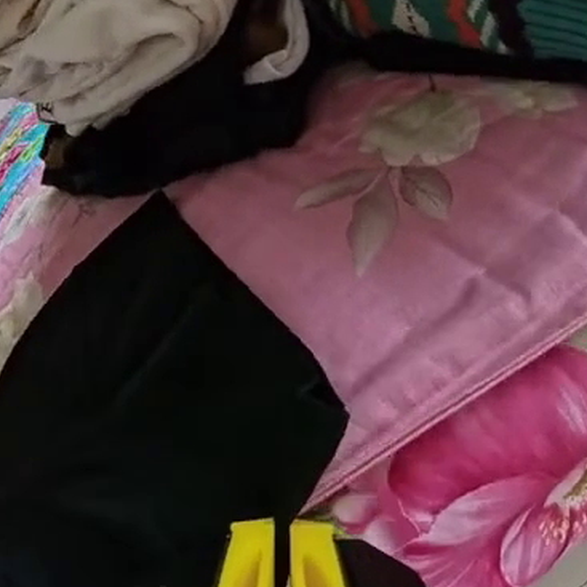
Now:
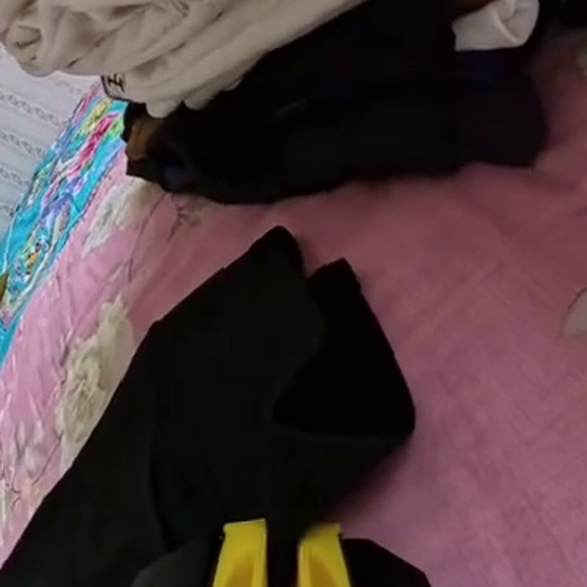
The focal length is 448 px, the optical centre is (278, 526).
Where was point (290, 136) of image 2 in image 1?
[156, 144]
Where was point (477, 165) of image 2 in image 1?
[264, 149]
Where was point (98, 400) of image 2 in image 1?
[9, 345]
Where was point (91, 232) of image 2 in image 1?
[6, 234]
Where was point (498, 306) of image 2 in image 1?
[260, 212]
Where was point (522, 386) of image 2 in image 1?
[269, 241]
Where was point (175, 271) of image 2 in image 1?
[76, 245]
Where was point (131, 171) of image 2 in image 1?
[46, 181]
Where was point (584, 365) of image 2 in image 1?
[299, 223]
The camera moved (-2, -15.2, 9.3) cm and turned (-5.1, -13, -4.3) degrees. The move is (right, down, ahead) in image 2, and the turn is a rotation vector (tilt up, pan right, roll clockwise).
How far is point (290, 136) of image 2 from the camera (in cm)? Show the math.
Match in image 1: (156, 144)
Lens distortion: too large to triangulate
Depth by eye ≈ 18.9 cm
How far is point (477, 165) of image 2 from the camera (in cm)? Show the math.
Match in image 1: (264, 149)
Lens distortion: too large to triangulate
Depth by eye ≈ 15.5 cm
